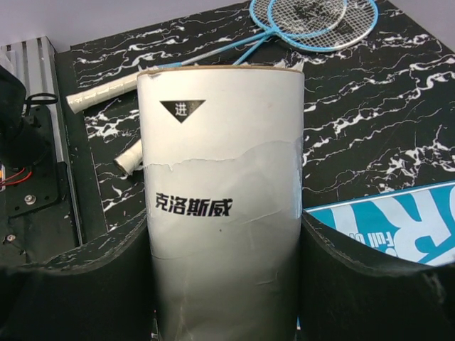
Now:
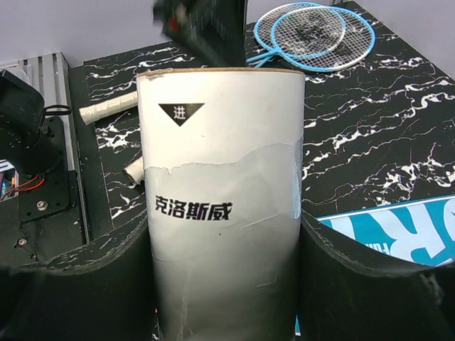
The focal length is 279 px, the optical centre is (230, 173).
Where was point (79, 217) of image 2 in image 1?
[70, 211]
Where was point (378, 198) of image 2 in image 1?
[381, 185]
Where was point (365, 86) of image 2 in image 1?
[368, 66]
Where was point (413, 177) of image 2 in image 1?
[417, 162]
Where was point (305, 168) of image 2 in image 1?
[304, 155]
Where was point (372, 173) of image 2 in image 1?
[375, 159]
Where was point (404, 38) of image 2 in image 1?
[408, 13]
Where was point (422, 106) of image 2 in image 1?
[428, 86]
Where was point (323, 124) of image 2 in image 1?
[323, 108]
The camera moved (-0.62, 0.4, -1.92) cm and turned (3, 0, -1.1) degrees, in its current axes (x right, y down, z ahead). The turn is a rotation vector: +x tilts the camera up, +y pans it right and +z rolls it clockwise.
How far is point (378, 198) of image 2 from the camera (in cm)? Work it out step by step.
In image 1: (381, 185)
Lens distortion: small
Corrected for the turn = (381, 185) rotated by (-3, 0, 1.1) degrees = (381, 203)
Shift in y = 203 − 198 = 5 px, too small to triangulate
Estimated depth ≈ 41.9 cm
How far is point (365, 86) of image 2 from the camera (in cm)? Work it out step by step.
In image 1: (368, 66)
Lens distortion: small
Corrected for the turn = (368, 66) rotated by (-3, 0, 1.1) degrees = (367, 85)
Shift in x = 367 − 365 = 2 px, too small to triangulate
Estimated depth ≈ 55.4 cm
